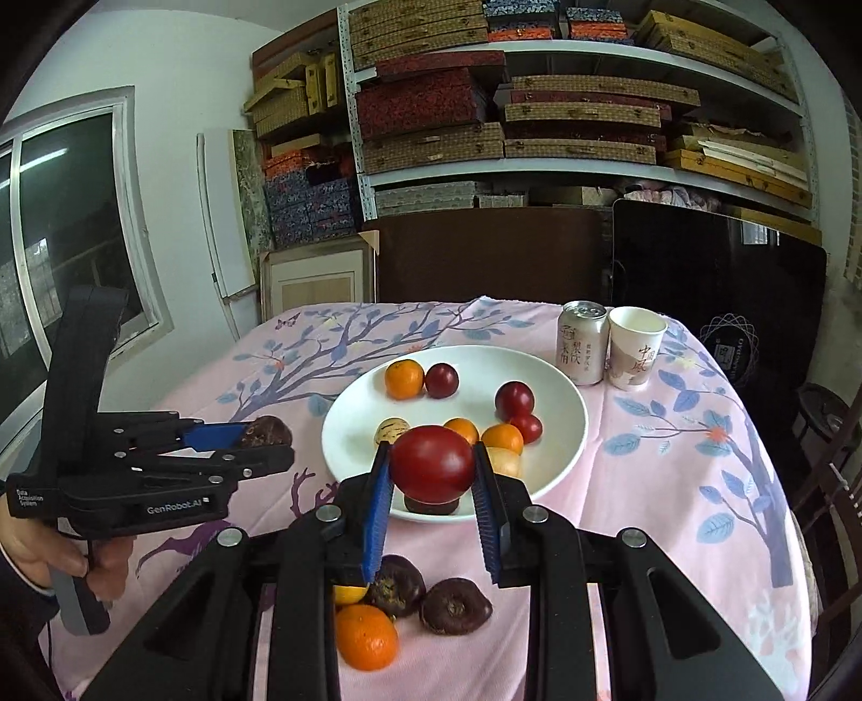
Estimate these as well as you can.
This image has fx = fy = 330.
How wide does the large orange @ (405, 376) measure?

45 mm.

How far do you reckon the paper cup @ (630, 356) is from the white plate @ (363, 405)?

308 mm.

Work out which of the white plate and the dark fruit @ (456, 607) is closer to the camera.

The dark fruit.

